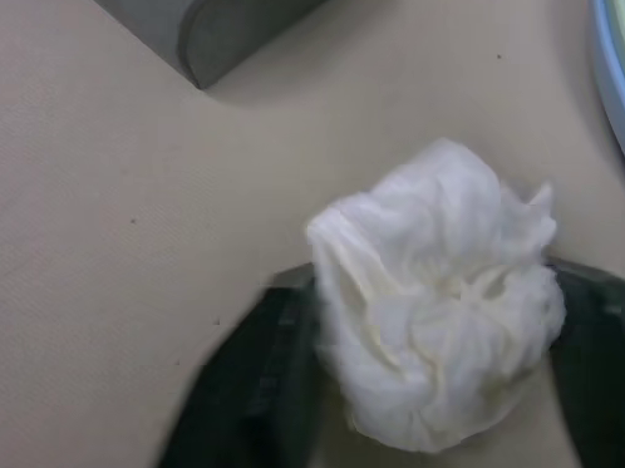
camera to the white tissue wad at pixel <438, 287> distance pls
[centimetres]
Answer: Approximately 8.3 cm.
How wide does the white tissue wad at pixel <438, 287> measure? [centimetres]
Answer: I'd say 4.1 cm.
